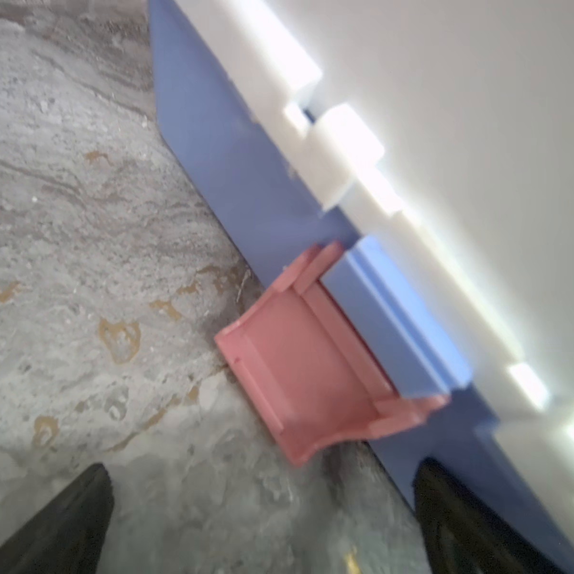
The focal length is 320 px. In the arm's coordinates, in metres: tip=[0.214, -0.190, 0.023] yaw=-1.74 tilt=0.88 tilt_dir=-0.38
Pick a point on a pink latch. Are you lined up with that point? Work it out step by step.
Pink latch: pixel (323, 395)
Going straight down, the gripper lands at: (245, 475)
Error right in the image ≈ 0.018 m
Error up in the image ≈ 0.022 m
Image right, in the arm's axes = (cos(yaw), sin(yaw)) = (cos(-1.74), sin(-1.74)) = (-0.168, -0.986)
Image up, in the arm's axes = (-sin(yaw), cos(yaw)) = (0.986, -0.168)
Move = error right × image right + error up × image up = 0.018 × (-0.168, -0.986) + 0.022 × (0.986, -0.168) = (0.019, -0.021) m
Target = tip + move = (0.214, -0.190) + (0.019, -0.021) = (0.233, -0.211) m
Distance to move = √(0.019² + (-0.021)²) = 0.028 m
Lined up (within 0.02 m)? 0.028 ≥ 0.02, so no
